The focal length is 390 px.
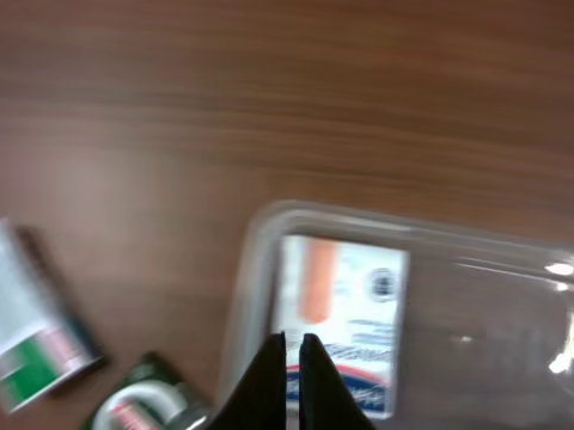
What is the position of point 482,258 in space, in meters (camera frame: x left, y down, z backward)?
(-0.152, 0.034, -0.296)

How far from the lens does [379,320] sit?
24.5 cm

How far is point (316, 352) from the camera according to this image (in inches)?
3.13

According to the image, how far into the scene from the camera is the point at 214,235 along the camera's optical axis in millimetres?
300

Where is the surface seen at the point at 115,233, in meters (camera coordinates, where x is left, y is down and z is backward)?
(0.131, 0.014, -0.300)

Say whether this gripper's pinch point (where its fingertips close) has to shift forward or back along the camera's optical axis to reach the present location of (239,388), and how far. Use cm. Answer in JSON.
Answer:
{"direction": "back", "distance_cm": 2.8}

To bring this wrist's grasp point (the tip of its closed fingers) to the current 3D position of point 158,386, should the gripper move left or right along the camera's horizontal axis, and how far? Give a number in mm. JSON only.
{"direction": "left", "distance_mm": 86}

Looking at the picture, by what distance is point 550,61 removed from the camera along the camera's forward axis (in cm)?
32.5

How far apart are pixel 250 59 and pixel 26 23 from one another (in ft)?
0.628

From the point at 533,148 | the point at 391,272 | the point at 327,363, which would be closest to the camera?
the point at 327,363

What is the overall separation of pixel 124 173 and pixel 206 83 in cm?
9.8

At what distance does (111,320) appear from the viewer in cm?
28.9

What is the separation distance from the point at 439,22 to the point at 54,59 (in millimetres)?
327

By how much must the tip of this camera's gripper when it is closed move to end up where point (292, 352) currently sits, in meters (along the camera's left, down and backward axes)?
(-0.002, 0.052, -0.147)

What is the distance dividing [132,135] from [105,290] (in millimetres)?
123

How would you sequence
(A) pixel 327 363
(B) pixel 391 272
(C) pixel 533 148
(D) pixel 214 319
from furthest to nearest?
1. (C) pixel 533 148
2. (D) pixel 214 319
3. (B) pixel 391 272
4. (A) pixel 327 363

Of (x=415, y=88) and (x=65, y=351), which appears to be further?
(x=415, y=88)

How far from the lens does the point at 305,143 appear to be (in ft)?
1.024

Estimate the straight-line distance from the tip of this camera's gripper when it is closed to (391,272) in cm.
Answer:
16.9

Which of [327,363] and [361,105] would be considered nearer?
[327,363]

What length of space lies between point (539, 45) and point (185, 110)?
308 mm

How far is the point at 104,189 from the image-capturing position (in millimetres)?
306

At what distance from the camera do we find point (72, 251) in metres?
0.298

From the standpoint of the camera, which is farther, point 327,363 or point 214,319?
point 214,319

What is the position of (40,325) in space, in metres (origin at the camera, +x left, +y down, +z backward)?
(0.165, 0.074, -0.261)

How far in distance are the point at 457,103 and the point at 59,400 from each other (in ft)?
1.255

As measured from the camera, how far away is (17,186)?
0.306m
